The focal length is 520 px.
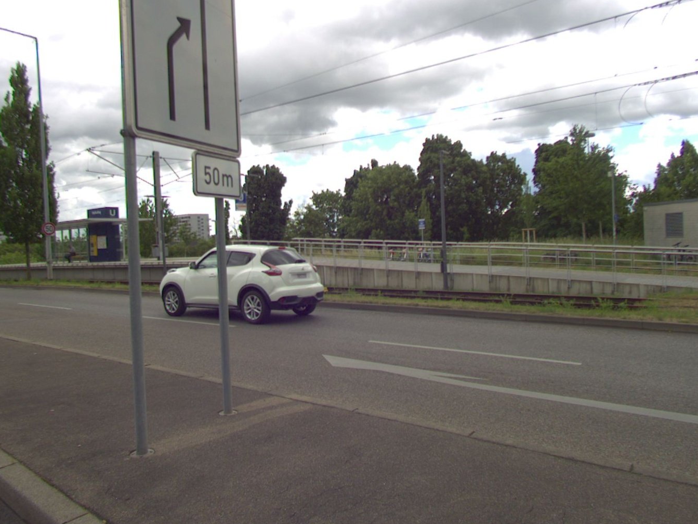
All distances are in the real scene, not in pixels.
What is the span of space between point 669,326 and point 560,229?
33.3 m

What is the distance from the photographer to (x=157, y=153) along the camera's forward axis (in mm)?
30357

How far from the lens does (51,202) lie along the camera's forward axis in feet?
82.0

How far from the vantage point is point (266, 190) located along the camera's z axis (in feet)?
186

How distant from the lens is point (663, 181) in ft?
143

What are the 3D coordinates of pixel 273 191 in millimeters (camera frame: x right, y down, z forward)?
(-8499, -7629, 57214)

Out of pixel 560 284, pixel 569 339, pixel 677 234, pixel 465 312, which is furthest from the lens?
pixel 677 234

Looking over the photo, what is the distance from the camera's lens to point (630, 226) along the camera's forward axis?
3709cm

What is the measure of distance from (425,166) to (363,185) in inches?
234

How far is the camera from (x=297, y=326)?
31.4 ft

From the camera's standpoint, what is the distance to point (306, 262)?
9.66 m

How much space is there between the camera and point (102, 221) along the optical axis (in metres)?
31.7

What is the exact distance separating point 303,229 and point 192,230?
13.1 meters

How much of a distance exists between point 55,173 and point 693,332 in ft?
90.6

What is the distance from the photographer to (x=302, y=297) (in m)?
9.50

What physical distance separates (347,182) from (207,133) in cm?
4774

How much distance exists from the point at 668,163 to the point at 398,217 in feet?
72.7

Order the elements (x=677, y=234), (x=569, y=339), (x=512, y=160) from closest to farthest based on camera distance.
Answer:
(x=569, y=339), (x=677, y=234), (x=512, y=160)

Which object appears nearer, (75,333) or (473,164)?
(75,333)

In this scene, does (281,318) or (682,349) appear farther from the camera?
(281,318)

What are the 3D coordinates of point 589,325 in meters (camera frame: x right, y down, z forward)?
(4.20, 1.07, 9.45)

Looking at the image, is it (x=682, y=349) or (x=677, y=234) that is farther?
(x=677, y=234)

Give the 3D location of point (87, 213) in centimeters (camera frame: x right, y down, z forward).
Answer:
(-1797, -326, 3443)
